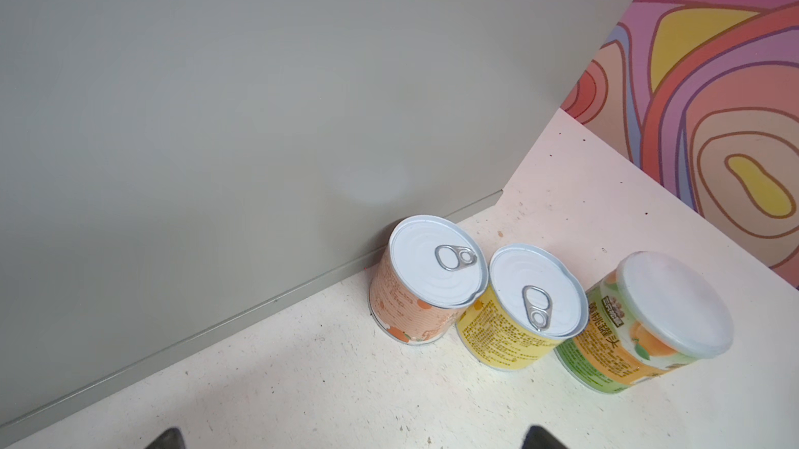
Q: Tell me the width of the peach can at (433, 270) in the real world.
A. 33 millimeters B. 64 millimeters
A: B. 64 millimeters
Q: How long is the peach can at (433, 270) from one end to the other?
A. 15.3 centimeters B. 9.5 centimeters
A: B. 9.5 centimeters
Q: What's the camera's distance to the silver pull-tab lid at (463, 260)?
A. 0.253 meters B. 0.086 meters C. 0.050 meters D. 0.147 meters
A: A. 0.253 meters
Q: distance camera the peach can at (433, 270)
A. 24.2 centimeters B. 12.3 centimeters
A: A. 24.2 centimeters
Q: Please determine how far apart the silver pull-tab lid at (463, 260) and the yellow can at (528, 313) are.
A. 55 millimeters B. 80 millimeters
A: A. 55 millimeters
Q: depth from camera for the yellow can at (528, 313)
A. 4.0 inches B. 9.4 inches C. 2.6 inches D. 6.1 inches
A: B. 9.4 inches
